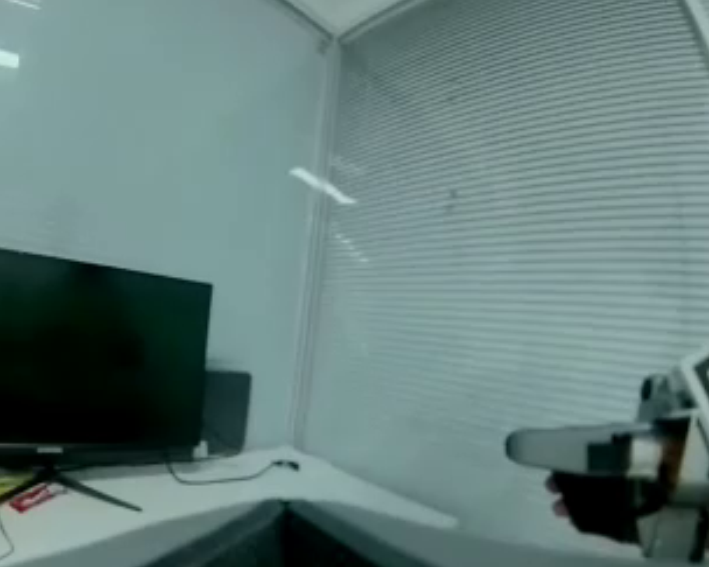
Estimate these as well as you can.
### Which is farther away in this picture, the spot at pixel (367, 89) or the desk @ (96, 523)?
I'd go with the spot at pixel (367, 89).

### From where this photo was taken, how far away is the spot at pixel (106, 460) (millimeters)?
Approximately 597 mm.

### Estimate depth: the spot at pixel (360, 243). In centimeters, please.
Somewhere near 107.6 cm.

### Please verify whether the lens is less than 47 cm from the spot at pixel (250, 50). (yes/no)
No

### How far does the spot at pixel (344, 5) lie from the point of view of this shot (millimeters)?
Maybe 1271 mm.

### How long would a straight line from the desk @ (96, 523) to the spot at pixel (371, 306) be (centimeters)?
About 83.6 cm, straight-line.

